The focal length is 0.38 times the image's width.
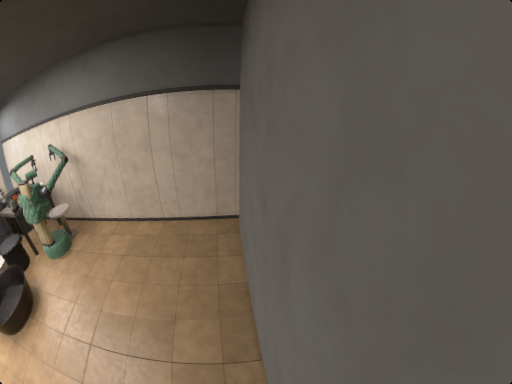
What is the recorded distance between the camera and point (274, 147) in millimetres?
662

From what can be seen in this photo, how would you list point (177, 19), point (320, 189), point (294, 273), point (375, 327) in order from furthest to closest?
point (177, 19), point (294, 273), point (320, 189), point (375, 327)

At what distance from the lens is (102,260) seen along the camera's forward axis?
180.7 centimetres

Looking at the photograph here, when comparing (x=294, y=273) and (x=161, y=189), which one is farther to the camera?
(x=161, y=189)

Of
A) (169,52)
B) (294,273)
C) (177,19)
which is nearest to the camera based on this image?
(294,273)

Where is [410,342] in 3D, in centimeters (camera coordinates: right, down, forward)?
(16.7, 16.3, 11.2)

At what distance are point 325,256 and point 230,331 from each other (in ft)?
4.972

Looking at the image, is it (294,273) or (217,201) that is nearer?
(294,273)

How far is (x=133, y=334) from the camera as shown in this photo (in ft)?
3.695

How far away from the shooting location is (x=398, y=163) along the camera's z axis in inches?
6.41

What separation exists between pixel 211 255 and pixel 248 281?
59.8 centimetres

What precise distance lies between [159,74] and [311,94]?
2284mm

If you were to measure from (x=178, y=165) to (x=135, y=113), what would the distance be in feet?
3.015

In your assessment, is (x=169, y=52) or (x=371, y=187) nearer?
(x=371, y=187)

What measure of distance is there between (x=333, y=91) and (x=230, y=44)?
223.3cm

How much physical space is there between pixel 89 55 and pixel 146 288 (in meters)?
3.051

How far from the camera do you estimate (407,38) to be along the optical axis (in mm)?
106

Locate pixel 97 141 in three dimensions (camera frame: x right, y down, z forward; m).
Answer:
(-2.219, -0.707, 1.980)

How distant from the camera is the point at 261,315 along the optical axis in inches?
42.85

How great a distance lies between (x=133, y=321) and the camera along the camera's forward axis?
1244 mm

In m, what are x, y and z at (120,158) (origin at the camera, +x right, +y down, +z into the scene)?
(-1.874, -0.463, 2.170)

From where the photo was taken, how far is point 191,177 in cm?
249.3

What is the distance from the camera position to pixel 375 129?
0.192 metres
